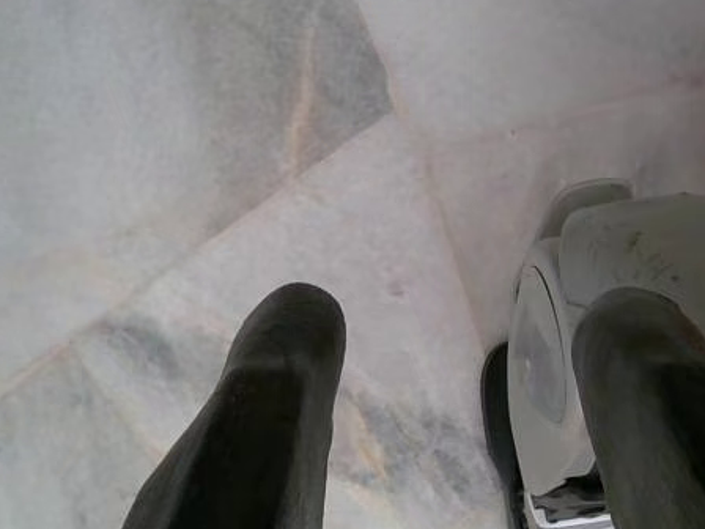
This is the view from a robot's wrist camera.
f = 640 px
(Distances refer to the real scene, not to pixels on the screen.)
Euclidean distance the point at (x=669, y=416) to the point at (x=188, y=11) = 632 millimeters.
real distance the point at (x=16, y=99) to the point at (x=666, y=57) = 596 millimeters.
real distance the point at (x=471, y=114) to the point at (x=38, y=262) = 421 millimeters.
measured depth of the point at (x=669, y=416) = 68 millimeters.
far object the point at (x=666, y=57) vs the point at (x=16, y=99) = The point at (x=16, y=99).
